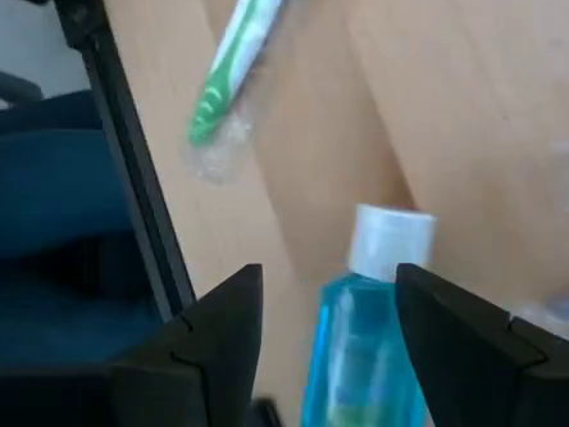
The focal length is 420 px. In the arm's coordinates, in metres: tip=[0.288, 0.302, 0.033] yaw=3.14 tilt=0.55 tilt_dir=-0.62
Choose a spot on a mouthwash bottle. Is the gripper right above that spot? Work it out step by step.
Mouthwash bottle: pixel (365, 322)
Spot straight below the gripper: (348, 268)
Error right in the picture ≈ 0.005 m
Error up in the picture ≈ -0.016 m
Picture right, in the arm's axes = (cos(yaw), sin(yaw)) = (cos(3.14), sin(3.14)) = (-1.000, 0.002)
Picture up, in the arm's axes = (-sin(yaw), cos(yaw)) = (-0.002, -1.000)
Move = error right · picture right + error up · picture up = 0.005 · (-1.000, 0.002) + (-0.016) · (-0.002, -1.000) = (-0.005, 0.016) m
Target = tip + move = (0.288, 0.302) + (-0.005, 0.016) = (0.283, 0.318) m
Length of the move = √((-0.005)² + 0.016²) = 0.017 m
Lined up (within 0.02 m)? 0.017 < 0.02, so yes
